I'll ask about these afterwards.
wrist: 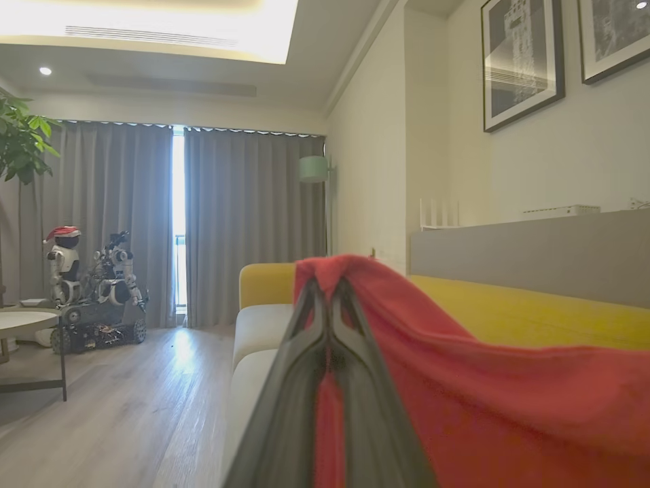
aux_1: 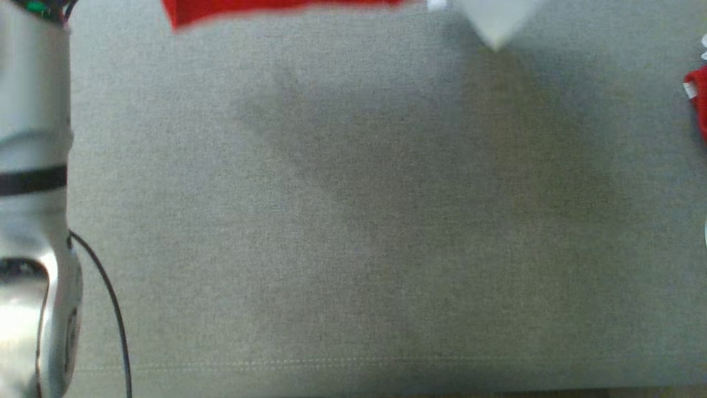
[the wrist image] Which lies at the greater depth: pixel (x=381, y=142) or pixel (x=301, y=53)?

Pixel (x=301, y=53).

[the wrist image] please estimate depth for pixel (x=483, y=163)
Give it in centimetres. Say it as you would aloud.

One hundred sixty-five centimetres.

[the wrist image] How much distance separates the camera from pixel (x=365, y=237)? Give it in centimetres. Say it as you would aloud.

Two hundred fifty-one centimetres.

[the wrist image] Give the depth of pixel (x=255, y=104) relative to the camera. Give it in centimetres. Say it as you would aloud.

Three hundred fifty-nine centimetres.

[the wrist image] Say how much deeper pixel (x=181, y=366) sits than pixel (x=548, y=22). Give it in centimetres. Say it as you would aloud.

Ninety-nine centimetres.

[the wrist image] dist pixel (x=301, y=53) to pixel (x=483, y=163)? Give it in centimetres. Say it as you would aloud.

One hundred eighty-five centimetres.

